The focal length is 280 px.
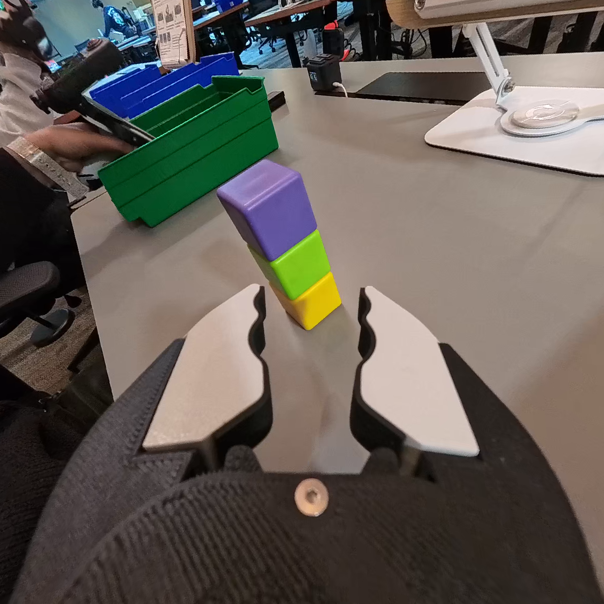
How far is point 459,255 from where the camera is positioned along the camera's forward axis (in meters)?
0.244

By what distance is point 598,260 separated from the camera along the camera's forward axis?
0.201m

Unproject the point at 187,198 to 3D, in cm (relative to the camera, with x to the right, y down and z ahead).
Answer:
(-18.4, -17.0, 46.7)

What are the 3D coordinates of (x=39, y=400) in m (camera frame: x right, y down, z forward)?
(-0.333, 0.126, 0.373)

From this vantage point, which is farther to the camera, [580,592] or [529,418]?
[529,418]

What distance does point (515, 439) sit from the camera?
0.062 meters

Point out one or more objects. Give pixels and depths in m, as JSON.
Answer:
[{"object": "green cube", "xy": [299, 263], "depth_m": 0.194}, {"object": "yellow cube", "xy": [314, 304], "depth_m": 0.227}, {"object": "chair", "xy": [16, 295], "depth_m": 0.355}, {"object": "purple cube", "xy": [272, 209], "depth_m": 0.162}, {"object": "green bin", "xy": [196, 158], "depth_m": 0.440}, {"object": "grey table", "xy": [449, 277], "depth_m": 0.234}]

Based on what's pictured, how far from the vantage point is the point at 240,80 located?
49.0 centimetres

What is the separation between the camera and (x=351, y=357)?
0.218m

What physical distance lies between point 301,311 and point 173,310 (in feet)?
0.567

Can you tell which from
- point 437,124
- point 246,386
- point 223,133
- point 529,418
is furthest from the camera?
point 223,133

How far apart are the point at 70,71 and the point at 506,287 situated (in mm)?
571

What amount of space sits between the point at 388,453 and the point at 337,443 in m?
0.137

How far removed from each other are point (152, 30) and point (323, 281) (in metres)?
6.279

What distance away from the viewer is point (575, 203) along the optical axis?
23.9 cm

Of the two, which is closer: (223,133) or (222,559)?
(222,559)

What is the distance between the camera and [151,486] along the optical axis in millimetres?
56

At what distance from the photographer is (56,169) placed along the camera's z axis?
0.397 m
